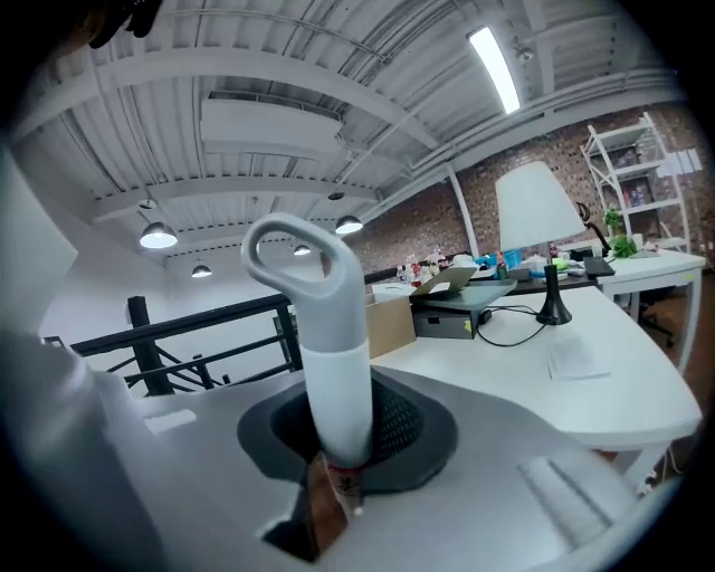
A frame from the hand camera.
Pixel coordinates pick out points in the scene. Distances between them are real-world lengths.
How far does point (435,318) sit from point (400,153)? -> 3.27m
Which is farther out, point (254,377) or point (435,318)? -> point (254,377)
I'd like to know which is nearer the camera: point (254,184) or point (331,140). -> point (331,140)
What's the length of the vector from point (446,174) to point (254,377)? -> 3.74m
I wonder if point (446,174) is further away from the camera than point (466,354). -> yes
How far are point (466,354) and point (254,184) from each other? -> 3.20m
Taking 5m as the threshold, is point (400,153) beyond it from the camera? -> no
